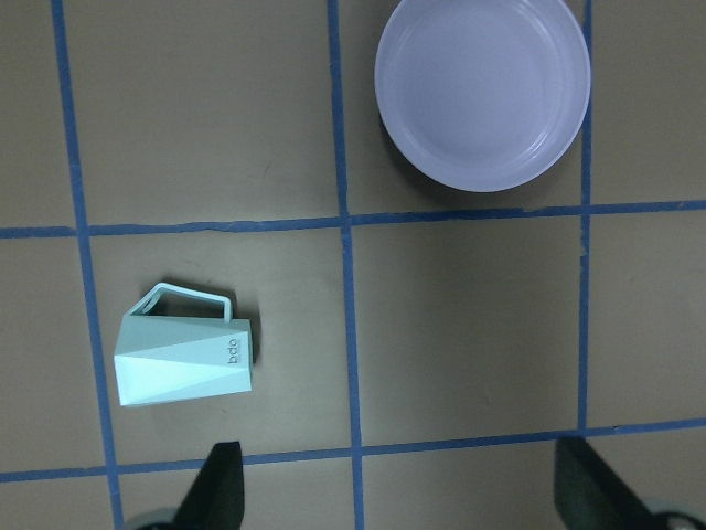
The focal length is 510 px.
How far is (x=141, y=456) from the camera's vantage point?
0.508m

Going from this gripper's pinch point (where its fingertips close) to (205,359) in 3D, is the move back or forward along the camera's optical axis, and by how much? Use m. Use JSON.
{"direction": "forward", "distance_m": 0.273}

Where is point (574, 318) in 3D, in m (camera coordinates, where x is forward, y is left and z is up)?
(0.533, -0.227, -0.054)

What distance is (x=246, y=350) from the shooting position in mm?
445

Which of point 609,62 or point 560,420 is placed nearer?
point 609,62

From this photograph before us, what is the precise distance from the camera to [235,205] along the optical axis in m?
0.483

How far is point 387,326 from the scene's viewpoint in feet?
1.688

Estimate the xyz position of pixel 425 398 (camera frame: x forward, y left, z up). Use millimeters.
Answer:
(529, -72, -135)

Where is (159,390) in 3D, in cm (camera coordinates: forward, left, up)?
(42.7, 16.4, -10.3)

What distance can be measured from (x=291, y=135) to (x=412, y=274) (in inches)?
6.98

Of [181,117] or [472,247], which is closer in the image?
[181,117]

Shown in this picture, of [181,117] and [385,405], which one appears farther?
[385,405]

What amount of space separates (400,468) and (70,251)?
15.38 inches

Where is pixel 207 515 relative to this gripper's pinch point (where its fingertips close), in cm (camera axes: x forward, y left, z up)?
(-4.7, 4.5, 0.3)

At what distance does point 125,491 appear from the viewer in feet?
1.677

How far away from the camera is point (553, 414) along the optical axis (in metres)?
0.546

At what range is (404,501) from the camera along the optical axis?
0.542 m

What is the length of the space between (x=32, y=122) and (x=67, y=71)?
0.182 ft

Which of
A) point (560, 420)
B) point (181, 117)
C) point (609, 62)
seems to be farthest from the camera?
point (560, 420)

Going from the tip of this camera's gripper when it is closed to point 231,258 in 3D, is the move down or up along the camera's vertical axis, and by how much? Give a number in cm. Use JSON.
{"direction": "up", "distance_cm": 6.5}

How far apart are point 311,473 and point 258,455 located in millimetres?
58

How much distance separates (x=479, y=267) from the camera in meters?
0.515

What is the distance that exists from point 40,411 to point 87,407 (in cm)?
4.4

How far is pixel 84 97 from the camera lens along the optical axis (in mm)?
457

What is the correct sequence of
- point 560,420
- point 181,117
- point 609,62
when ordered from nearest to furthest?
1. point 181,117
2. point 609,62
3. point 560,420

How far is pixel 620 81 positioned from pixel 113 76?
480 mm

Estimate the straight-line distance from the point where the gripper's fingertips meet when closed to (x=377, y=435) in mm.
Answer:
387
